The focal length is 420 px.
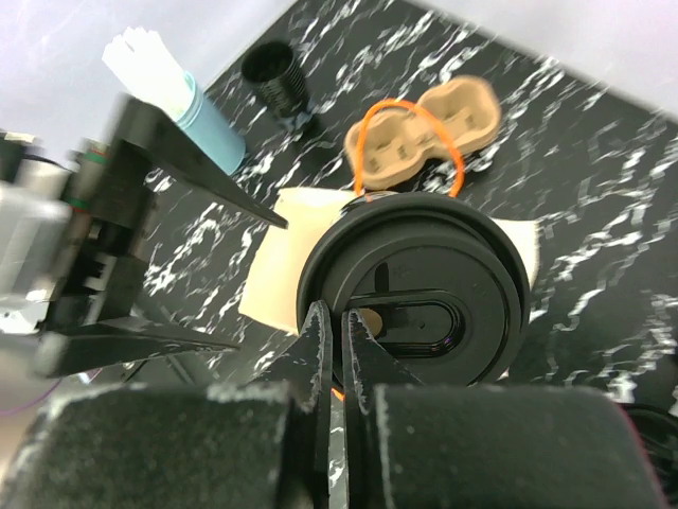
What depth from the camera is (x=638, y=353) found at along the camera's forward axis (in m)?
0.486

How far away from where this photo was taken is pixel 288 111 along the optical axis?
0.658 metres

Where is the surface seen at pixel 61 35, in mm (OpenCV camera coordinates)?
(-448, -355, 653)

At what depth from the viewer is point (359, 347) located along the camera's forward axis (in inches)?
3.91

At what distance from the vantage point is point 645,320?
19.49 inches

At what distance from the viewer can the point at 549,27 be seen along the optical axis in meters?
0.598

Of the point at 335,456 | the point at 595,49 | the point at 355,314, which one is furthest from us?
the point at 595,49

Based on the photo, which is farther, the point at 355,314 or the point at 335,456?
the point at 335,456

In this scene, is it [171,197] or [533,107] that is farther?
[171,197]

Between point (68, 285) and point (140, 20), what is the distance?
694 millimetres

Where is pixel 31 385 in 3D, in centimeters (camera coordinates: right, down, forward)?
(-50.6, 20.5, 66.5)

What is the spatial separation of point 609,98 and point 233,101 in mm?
631

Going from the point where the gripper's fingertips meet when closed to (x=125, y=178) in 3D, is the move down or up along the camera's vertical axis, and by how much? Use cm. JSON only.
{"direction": "up", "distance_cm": 6.1}

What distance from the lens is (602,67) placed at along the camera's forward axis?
1.928ft

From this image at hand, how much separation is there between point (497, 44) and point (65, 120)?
761 mm

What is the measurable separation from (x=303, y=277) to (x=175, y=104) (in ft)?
1.987

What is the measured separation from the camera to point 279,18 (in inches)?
32.86

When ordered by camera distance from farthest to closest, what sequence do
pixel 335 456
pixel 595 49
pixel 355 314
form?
pixel 595 49, pixel 335 456, pixel 355 314

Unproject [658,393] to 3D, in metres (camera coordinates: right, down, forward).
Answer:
(0.359, 0.154, 0.468)

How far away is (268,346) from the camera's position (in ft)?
1.992

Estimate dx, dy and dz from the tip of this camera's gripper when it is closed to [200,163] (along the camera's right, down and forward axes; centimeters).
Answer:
(-7.9, -7.3, 8.4)

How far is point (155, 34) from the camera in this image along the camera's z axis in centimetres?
58.2

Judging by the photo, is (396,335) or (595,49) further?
(595,49)

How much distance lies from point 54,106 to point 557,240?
836 millimetres

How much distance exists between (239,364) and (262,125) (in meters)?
0.420

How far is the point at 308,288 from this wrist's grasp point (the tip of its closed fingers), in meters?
0.014

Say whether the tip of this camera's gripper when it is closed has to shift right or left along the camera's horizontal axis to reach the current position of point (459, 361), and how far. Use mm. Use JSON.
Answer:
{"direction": "right", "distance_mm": 44}
